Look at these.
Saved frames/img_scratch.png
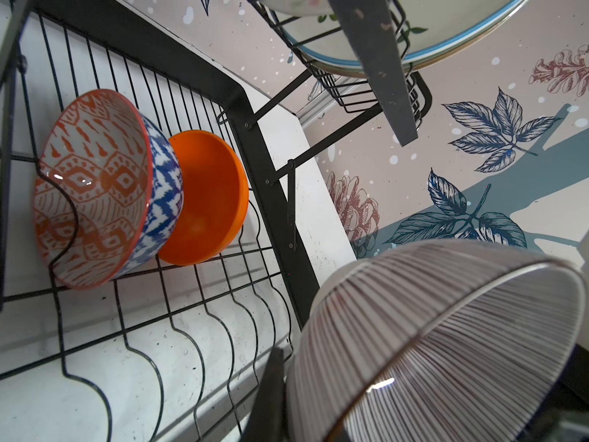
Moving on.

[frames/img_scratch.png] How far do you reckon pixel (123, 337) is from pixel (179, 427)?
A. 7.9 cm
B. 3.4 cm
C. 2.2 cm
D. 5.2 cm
A
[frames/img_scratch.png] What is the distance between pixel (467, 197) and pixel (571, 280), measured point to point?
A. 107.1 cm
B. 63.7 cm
B
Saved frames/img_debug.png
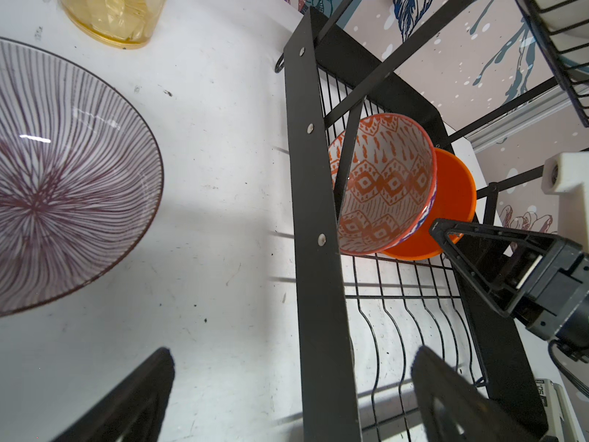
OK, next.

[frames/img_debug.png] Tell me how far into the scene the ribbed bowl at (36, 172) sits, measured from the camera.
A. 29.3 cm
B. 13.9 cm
B
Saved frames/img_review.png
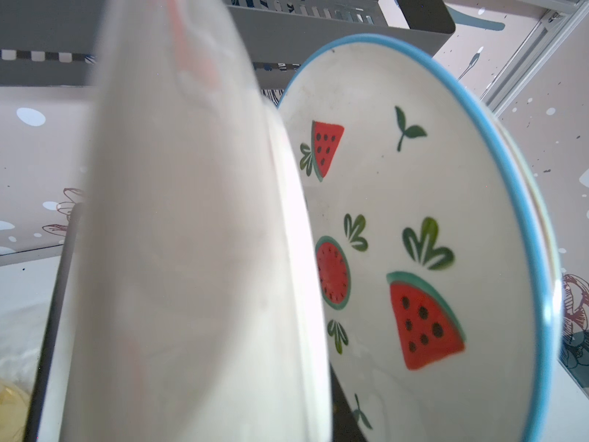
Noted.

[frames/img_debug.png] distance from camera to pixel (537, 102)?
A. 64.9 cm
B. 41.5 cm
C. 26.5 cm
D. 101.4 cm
A
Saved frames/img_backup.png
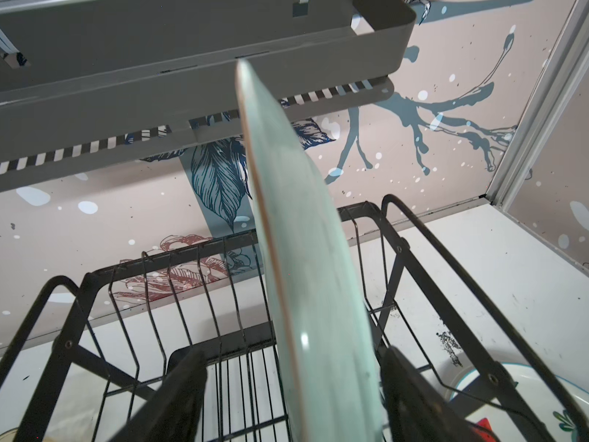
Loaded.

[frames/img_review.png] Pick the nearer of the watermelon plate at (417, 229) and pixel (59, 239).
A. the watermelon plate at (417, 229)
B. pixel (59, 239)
A
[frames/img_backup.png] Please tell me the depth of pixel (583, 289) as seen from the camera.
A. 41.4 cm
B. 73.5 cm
A
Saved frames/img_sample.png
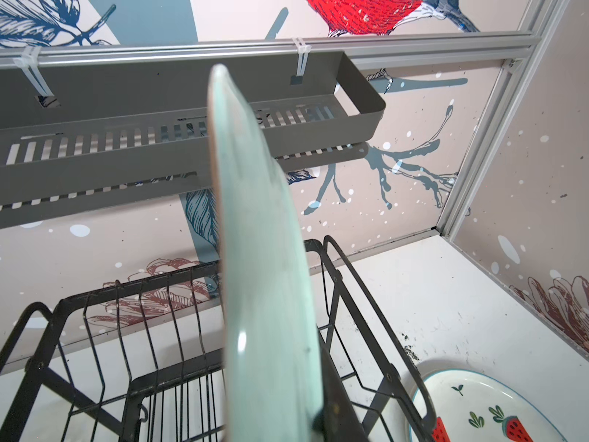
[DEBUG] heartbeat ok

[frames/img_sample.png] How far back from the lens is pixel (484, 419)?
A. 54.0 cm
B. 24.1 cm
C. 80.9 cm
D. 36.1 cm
D
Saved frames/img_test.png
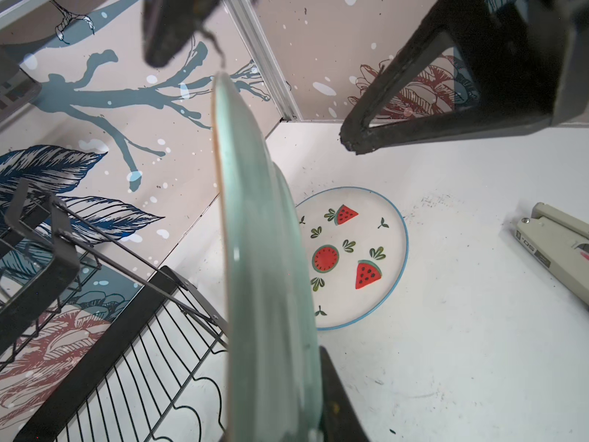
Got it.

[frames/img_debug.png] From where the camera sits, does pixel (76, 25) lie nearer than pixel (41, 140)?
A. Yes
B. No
B
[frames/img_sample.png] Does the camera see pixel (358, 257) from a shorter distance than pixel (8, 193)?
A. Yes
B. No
B
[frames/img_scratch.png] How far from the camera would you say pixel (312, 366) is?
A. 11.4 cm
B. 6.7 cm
B
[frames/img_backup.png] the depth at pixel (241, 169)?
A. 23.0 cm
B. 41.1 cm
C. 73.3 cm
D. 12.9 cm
B
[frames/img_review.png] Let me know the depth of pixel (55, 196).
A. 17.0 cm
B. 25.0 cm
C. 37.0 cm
C
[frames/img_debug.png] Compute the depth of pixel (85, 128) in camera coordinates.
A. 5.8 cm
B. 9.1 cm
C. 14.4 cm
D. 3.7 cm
C
